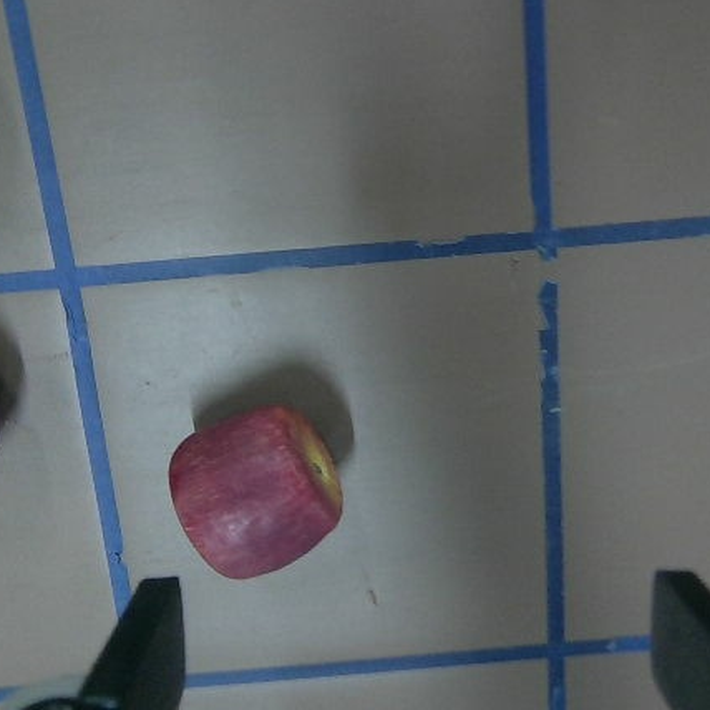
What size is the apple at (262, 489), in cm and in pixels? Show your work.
Actual span ≈ 8.0 cm
Edges: (182, 523), (332, 461)
Span in pixels = √((332 − 182)² + (523 − 461)²) = 162 px
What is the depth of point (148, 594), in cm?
13.7
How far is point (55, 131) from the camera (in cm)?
36.8
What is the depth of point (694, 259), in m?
0.39
